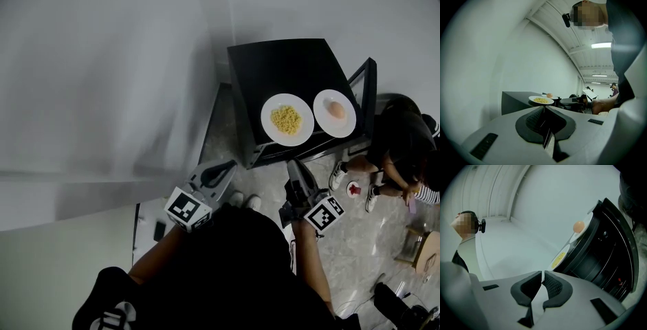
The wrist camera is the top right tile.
Q: Estimate how far from the lens the pale orange egg-like food located at column 549, row 95 is. Roughly is fine. Don't use digits.
A: Forty-two centimetres.
Q: For the point at column 578, row 68 and the point at column 509, row 106, whose distance to the camera is larger?
A: The point at column 578, row 68.
Q: Identify the one closer to the camera: the point at column 570, row 103 or the point at column 570, row 72.
A: The point at column 570, row 103.
Q: the depth at the point at column 558, row 70? Roughly is fine. Don't use digits.
A: One hundred forty-eight centimetres.
Q: depth check: the point at column 504, row 69 vs the point at column 516, row 81, which is farther
A: The point at column 516, row 81.
Q: Tell me the distance between the pale orange egg-like food located at column 549, row 95 and the point at column 558, row 70. Roughly is fine. Don't use digits.
A: One hundred twenty-five centimetres.
